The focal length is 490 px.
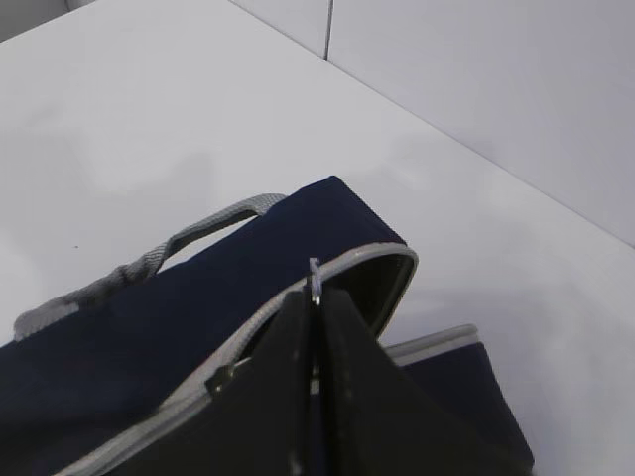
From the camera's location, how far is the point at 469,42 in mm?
458

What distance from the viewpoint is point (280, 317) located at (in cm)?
10.0

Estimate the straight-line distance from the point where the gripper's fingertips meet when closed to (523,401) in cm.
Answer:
32.5

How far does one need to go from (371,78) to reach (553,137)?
0.212 meters

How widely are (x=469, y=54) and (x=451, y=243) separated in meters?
0.181

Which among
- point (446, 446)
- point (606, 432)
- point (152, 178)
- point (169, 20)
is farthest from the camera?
point (169, 20)

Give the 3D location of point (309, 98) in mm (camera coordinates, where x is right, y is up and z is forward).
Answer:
(-13, 140, 561)

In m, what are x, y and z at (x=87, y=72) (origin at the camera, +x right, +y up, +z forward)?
(-0.268, 0.170, 0.568)

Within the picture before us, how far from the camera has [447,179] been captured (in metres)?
0.502

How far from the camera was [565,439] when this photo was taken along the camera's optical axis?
0.366 m

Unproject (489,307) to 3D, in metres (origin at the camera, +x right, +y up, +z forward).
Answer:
(0.147, -0.076, 0.423)

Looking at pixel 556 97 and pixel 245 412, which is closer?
pixel 245 412

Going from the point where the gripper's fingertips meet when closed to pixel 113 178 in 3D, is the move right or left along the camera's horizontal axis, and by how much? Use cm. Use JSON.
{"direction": "left", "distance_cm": 20.1}

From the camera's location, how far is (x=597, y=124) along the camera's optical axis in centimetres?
42.1

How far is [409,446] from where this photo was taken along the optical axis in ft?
0.200

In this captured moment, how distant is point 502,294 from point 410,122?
0.218 m

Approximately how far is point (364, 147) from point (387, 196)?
2.70 inches

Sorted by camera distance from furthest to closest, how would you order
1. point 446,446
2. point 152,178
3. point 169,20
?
point 169,20 → point 152,178 → point 446,446

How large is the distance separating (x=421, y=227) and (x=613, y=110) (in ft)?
0.609

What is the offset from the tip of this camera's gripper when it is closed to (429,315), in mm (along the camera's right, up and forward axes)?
(94, -56, 296)

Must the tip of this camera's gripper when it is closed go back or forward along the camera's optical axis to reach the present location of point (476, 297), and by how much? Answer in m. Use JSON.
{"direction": "forward", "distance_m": 0.307}

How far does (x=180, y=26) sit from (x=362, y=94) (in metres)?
0.257

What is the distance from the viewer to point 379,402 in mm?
73

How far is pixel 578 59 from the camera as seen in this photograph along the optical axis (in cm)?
39.9

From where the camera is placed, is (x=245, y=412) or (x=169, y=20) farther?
(x=169, y=20)

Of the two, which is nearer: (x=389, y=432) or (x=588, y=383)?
(x=389, y=432)

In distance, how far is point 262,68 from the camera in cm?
58.7
